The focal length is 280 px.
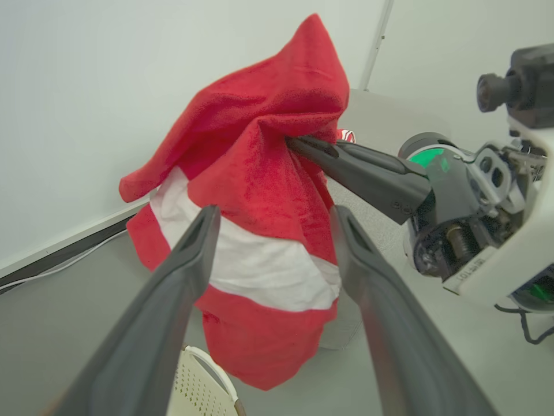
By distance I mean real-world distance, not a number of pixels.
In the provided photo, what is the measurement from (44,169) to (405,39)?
1543 mm

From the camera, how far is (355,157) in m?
0.184

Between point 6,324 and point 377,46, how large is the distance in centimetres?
172.6

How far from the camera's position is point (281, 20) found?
34.90 inches

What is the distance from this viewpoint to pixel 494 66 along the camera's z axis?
121.6cm

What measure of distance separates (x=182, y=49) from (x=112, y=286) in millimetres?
582

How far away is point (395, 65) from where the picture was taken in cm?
141.2

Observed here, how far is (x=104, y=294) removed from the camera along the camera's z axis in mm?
609

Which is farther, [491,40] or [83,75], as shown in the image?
[491,40]

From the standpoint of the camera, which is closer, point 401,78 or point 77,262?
point 77,262

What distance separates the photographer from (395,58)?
140.0 cm

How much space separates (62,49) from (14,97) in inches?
4.56

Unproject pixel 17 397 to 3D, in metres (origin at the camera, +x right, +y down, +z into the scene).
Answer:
(-0.424, 0.311, 0.424)

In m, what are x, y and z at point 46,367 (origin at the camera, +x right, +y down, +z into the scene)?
(-0.407, 0.283, 0.468)

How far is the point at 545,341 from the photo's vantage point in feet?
2.259

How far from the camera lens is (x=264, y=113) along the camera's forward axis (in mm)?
175

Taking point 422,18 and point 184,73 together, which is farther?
point 422,18

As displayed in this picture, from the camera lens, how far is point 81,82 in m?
0.508

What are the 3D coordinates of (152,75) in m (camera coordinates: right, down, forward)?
(-0.287, -0.305, 0.625)

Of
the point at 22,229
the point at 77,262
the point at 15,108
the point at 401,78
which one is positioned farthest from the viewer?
the point at 401,78

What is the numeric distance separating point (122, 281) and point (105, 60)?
48.1 cm

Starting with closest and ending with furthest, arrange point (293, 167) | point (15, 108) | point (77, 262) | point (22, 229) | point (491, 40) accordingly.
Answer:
point (293, 167) → point (15, 108) → point (22, 229) → point (77, 262) → point (491, 40)

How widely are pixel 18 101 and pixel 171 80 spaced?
0.325 meters
